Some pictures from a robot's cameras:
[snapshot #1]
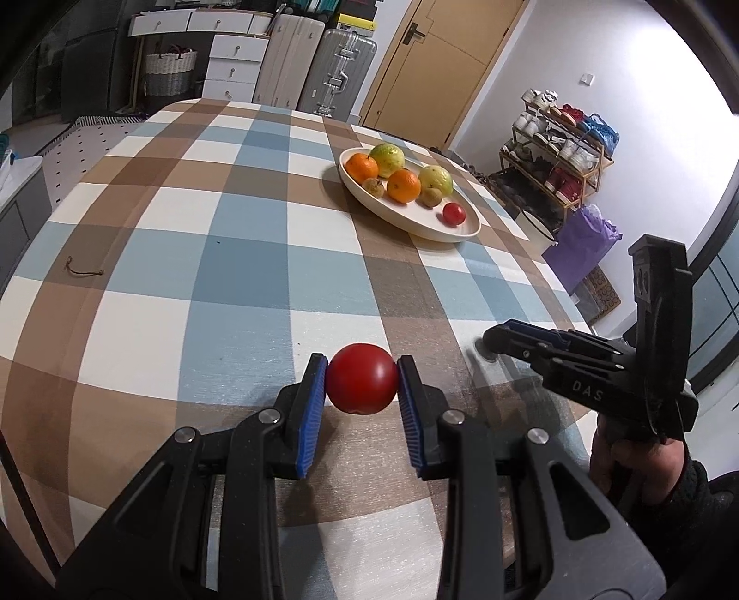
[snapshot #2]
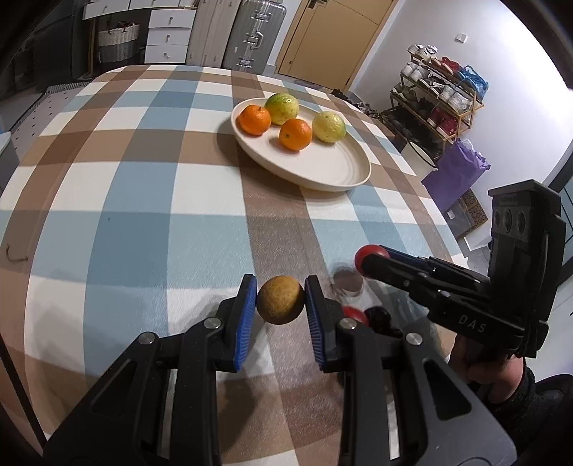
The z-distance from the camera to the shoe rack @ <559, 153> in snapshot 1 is 132.0 centimetres.
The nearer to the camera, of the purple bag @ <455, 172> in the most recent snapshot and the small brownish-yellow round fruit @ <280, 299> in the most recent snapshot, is the small brownish-yellow round fruit.
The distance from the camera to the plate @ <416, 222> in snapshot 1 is 30.5 centimetres.
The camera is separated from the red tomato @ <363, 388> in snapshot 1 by 10.7 centimetres.
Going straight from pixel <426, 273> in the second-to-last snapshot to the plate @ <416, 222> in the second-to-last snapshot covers 5.9 centimetres.
